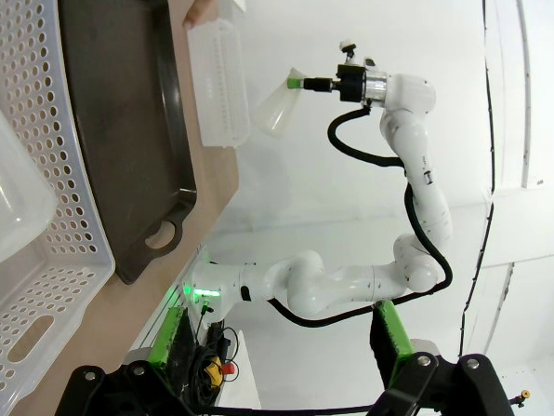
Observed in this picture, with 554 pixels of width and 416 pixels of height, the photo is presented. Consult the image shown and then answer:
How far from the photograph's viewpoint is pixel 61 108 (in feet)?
0.69

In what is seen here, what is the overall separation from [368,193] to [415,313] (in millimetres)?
801

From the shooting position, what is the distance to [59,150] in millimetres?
222

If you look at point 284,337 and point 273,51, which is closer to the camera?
point 273,51

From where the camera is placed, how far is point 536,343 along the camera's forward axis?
1.89 metres

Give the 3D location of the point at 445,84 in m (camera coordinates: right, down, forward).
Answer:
(0.815, -0.595, 1.410)

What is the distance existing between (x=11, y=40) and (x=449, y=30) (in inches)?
66.62

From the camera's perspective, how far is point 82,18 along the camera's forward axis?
0.30 m

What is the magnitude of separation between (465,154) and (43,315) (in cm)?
175.8

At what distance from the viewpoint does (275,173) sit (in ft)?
5.79

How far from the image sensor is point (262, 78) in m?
1.58

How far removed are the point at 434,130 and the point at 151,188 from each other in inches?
56.64

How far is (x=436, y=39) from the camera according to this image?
1345 mm

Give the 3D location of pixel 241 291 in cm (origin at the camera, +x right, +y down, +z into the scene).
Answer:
(-10.6, 25.0, 98.2)

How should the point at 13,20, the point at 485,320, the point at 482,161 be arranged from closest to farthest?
the point at 13,20 → the point at 482,161 → the point at 485,320

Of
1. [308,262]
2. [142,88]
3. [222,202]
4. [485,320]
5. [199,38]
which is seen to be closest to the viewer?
[142,88]

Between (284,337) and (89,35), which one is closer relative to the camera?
(89,35)

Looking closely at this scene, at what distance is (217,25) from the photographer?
62.7 cm

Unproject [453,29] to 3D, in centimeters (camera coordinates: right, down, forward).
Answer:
(84.8, -85.4, 130.3)

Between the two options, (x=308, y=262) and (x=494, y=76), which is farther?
(x=494, y=76)

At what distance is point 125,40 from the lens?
1.327ft

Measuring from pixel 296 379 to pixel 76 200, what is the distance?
2.24 metres

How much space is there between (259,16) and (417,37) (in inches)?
30.24
